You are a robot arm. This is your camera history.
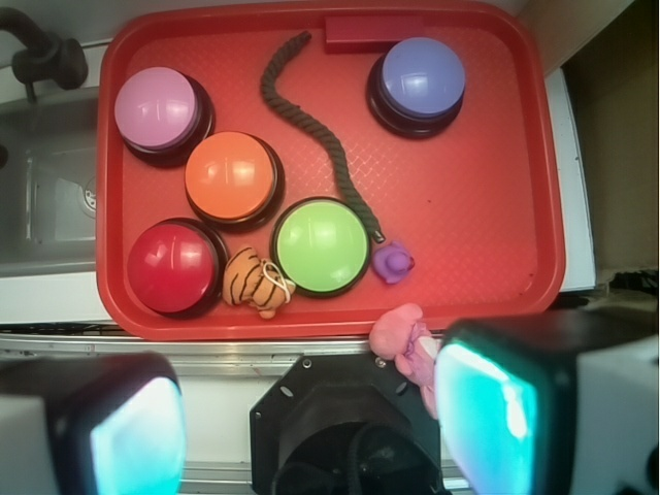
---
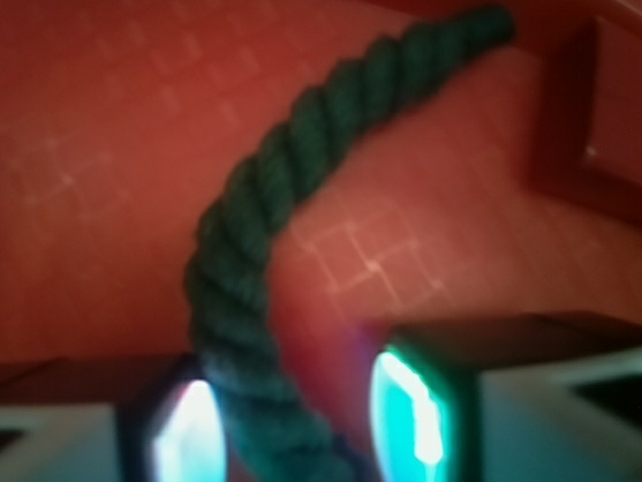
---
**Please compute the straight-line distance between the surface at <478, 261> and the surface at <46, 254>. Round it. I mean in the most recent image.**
About 3in

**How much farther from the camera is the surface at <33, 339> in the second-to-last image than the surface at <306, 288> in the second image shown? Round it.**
9in

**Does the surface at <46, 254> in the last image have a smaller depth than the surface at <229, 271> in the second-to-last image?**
Yes

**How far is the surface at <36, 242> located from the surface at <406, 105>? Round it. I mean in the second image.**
About 3in

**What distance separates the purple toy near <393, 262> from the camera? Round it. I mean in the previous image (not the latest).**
About 11in

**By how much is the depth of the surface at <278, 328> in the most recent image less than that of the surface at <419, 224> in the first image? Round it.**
9in

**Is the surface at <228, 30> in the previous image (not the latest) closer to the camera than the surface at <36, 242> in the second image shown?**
No

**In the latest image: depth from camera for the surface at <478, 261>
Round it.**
About 3in

